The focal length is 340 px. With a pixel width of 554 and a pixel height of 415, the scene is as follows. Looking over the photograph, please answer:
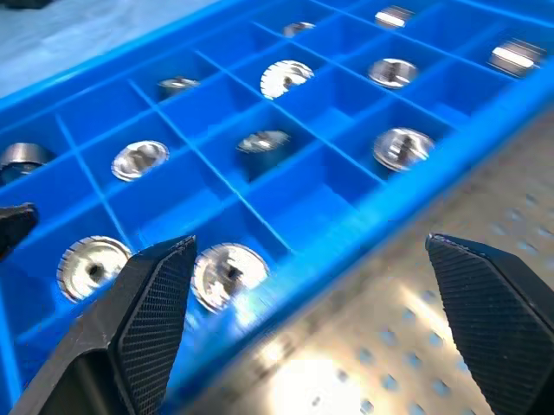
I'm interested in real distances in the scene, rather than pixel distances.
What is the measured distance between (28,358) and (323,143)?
170 millimetres

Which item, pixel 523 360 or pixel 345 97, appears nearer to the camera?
pixel 523 360

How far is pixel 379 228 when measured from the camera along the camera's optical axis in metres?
0.141

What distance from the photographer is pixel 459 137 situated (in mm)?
164

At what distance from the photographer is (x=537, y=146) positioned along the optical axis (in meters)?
0.225

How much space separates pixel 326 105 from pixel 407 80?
0.193 feet

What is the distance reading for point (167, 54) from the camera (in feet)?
0.852

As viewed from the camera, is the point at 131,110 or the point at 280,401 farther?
the point at 131,110

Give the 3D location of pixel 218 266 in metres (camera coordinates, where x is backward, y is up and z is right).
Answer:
(-0.167, -0.029, -0.026)

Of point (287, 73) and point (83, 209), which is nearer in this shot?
point (83, 209)

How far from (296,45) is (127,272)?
0.240 m

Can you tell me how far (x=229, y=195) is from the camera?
201 millimetres

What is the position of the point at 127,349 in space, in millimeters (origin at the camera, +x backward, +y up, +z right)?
(-62, -26, -26)

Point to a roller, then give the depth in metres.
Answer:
(228, 272), 0.167 metres

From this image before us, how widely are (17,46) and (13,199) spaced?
0.355m

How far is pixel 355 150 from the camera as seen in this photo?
22.2cm

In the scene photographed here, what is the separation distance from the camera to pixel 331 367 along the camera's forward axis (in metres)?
0.164

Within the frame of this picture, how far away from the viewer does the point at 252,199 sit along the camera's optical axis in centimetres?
18.6
